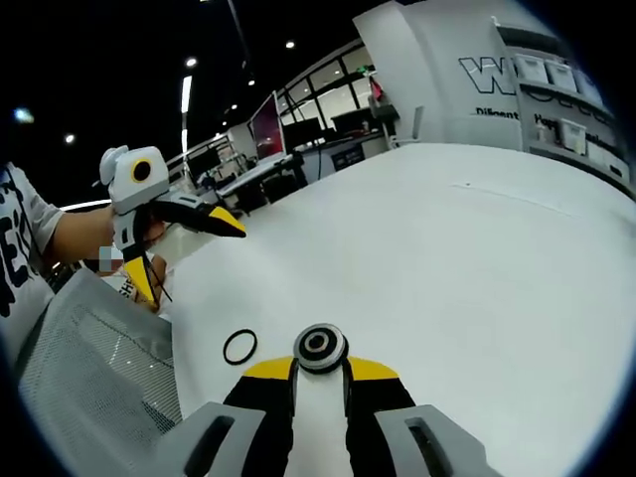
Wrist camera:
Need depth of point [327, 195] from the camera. It's about 53.3 cm away.
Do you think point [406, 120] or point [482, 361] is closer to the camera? Closer: point [482, 361]
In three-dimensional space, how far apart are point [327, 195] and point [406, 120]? ~216.0 cm
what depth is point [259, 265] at The depth is 32.7 cm.
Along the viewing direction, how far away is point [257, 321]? Point [257, 321] sits about 22.2 cm away.
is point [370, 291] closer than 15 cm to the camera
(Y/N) N
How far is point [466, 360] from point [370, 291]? I'd say 12.0 cm.
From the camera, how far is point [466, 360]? 11.4 cm or so.
